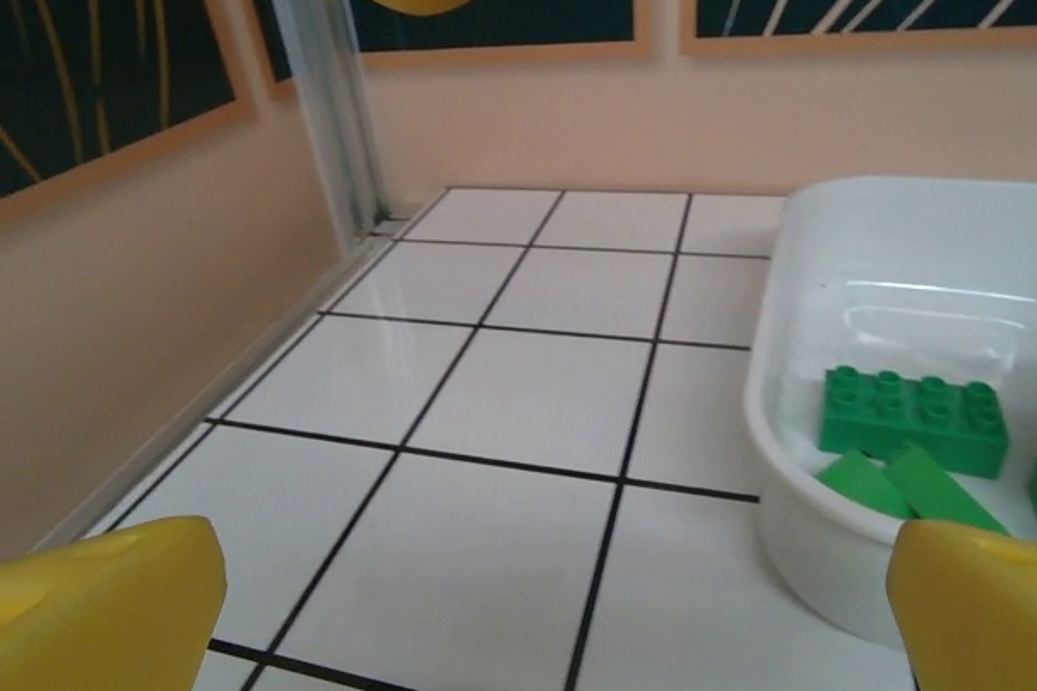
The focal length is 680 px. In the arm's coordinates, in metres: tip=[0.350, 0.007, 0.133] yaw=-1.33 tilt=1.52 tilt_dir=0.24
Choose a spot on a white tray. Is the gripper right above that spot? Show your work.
White tray: at (960, 281)
Where the gripper would land: below the picture
Gap right in the picture ≈ 0.205 m
Gap up in the picture ≈ 0.243 m
Picture right, in the arm's axes = (cos(yaw), sin(yaw)) = (cos(-1.33), sin(-1.33)) = (0.238, -0.971)
Picture up, in the arm's axes = (-sin(yaw), cos(yaw)) = (0.971, 0.238)
Move = gap right × picture right + gap up × picture up = 0.205 × (0.238, -0.971) + 0.243 × (0.971, 0.238) = (0.285, -0.141) m
New position = tip + move = (0.350, 0.007) + (0.285, -0.141) = (0.635, -0.134) m
Distance to move = √(0.285² + (-0.141)²) = 0.318 m
Lined up (within 0.02 m)? 0.318 ≥ 0.02, so no
